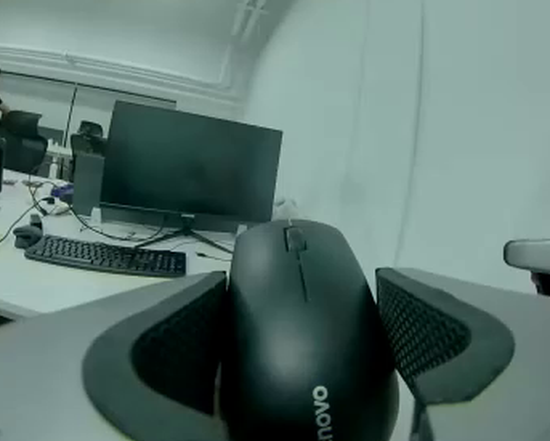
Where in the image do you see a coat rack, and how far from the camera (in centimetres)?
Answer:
not in frame
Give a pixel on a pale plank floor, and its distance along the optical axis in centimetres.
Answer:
not in the image
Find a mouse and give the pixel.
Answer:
x=308, y=371
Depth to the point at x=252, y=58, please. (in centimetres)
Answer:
295 cm
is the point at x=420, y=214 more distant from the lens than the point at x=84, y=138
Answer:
no
